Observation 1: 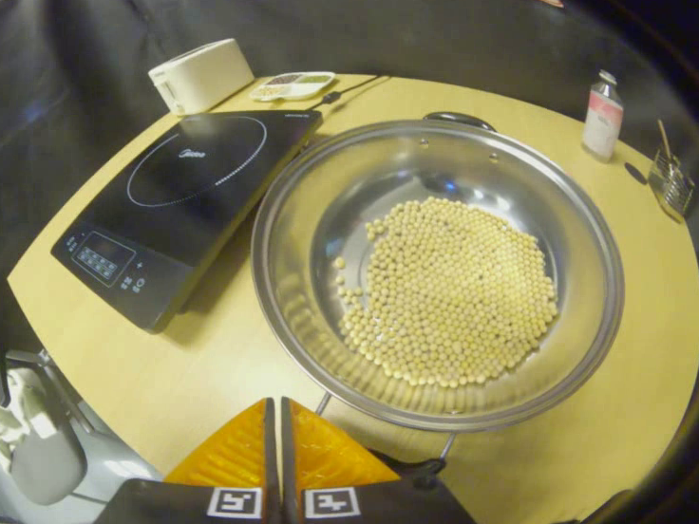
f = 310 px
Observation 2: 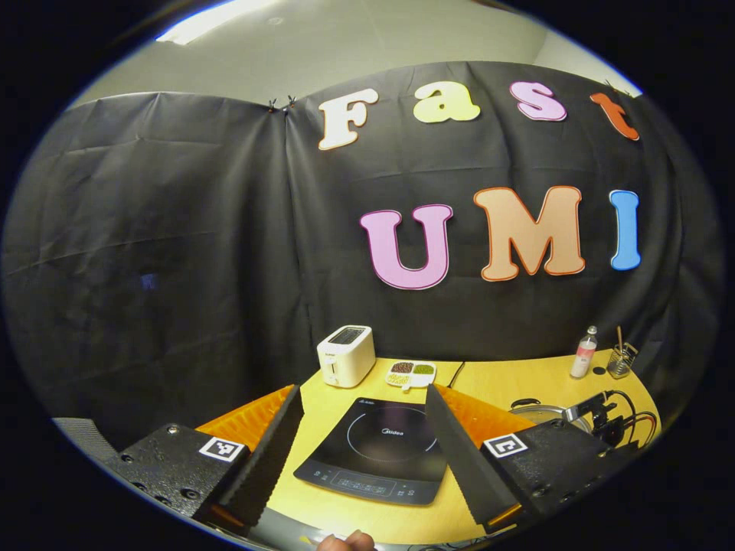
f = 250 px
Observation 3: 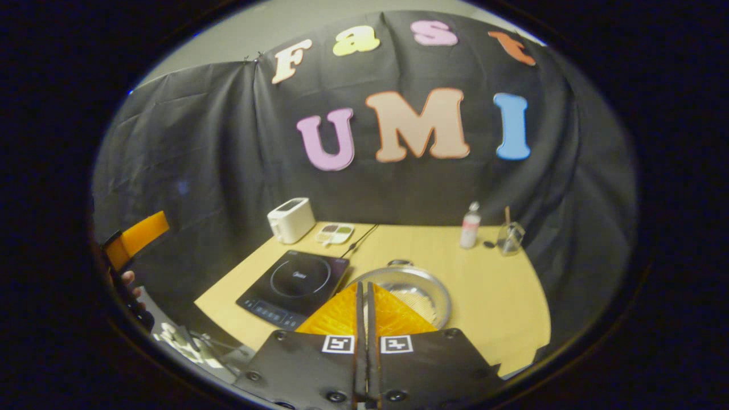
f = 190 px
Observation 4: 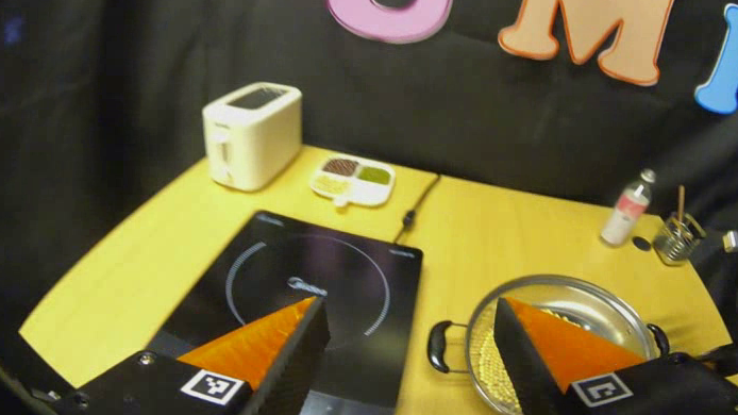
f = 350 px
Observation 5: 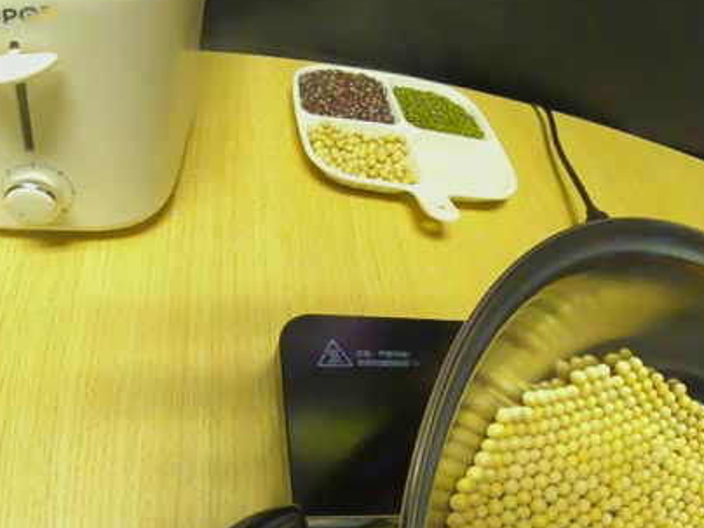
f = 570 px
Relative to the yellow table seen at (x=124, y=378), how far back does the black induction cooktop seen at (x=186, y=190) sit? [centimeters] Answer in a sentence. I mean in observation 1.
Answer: The front-to-back separation from the yellow table seen at (x=124, y=378) back to the black induction cooktop seen at (x=186, y=190) is 6.4 cm.
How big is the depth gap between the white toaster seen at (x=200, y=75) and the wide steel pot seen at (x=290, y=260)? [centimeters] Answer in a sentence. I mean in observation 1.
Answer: The depth gap between the wide steel pot seen at (x=290, y=260) and the farther white toaster seen at (x=200, y=75) is 22.7 cm.
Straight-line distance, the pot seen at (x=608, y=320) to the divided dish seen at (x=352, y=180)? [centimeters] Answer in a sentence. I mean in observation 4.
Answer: Between the pot seen at (x=608, y=320) and the divided dish seen at (x=352, y=180), the distance is 53.0 cm.
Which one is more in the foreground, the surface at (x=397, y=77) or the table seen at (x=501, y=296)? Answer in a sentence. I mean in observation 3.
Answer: When the surface at (x=397, y=77) and the table seen at (x=501, y=296) are compared by distance to the camera, the closer is the table seen at (x=501, y=296).
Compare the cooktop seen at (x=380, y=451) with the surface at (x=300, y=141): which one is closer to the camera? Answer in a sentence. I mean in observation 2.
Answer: Measured from the camera, the closer of the cooktop seen at (x=380, y=451) and the surface at (x=300, y=141) is the cooktop seen at (x=380, y=451).
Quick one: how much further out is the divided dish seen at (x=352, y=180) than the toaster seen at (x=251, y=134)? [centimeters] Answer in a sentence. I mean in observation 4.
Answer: The extra depth of the divided dish seen at (x=352, y=180) over the toaster seen at (x=251, y=134) is 13.5 cm.
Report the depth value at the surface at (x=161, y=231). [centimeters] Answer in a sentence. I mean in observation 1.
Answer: The surface at (x=161, y=231) sits 21.5 cm from the camera.
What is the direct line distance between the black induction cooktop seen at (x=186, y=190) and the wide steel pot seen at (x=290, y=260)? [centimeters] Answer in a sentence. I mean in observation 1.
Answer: A straight line from the black induction cooktop seen at (x=186, y=190) to the wide steel pot seen at (x=290, y=260) would be 14.0 cm long.
